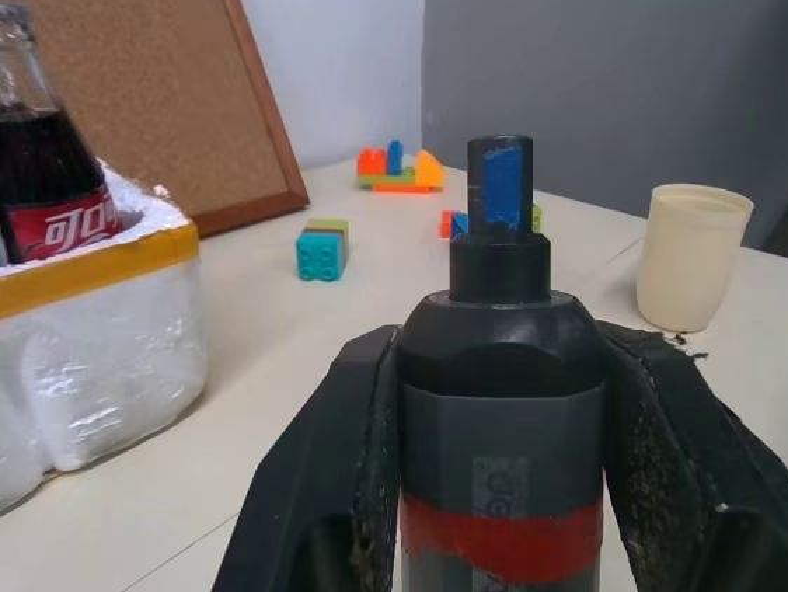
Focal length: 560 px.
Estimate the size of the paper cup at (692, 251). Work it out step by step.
True span ≈ 11.3 cm
Endpoints: (679, 332), (704, 187)
Span in the image = √((704 − 679)² + (332 − 187)²) = 147 px
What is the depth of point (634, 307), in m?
0.469
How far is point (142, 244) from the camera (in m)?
0.247
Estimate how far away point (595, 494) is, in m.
0.084
